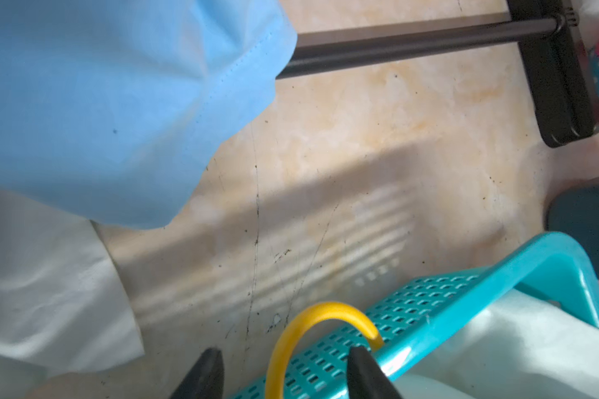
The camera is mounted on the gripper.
### I'm aiming for the basket @ (553,261): left or right from here?
right

### Along the tool's pointing axis, how far past the tip is the basket @ (553,261)? [centimetres]
about 7.3 cm

